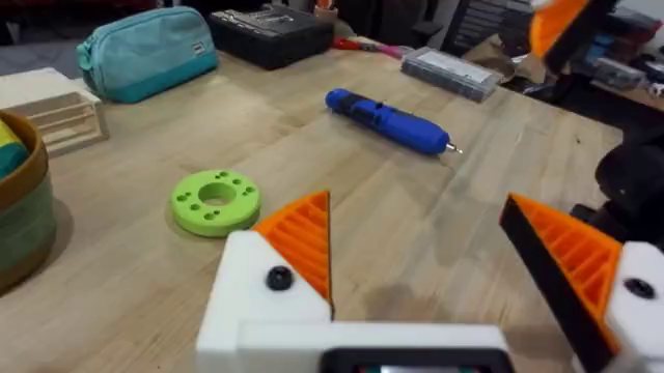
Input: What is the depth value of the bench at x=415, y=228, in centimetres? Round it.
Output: About 43 cm from the camera.
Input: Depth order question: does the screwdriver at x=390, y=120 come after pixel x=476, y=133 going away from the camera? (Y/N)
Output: N
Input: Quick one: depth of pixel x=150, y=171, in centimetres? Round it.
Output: Looks like 43 cm.
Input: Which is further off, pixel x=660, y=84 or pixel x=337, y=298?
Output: Pixel x=660, y=84, it's more distant.
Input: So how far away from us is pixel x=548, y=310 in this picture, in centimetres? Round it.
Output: Maybe 37 cm.
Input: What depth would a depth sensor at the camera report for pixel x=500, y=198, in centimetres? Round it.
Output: 51 cm or so.
